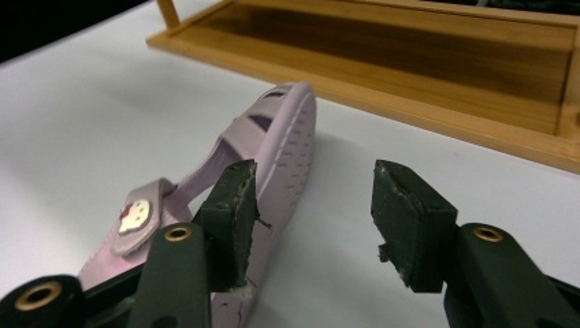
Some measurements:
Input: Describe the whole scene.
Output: A dark gripper with two jaws reaches over a white surface, with a pale pink sandal tilted on its side by the left jaw. A light brown wooden rack or tray stands behind it, and the top corners of the picture are dark.
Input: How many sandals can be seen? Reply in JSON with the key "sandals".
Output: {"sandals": 1}
Input: If I'm looking through this camera, how far away is pixel [545, 249]?
Output: 159 mm
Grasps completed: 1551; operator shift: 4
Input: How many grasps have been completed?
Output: 1551 grasps have been completed.
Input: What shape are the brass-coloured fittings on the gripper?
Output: Round, like rings
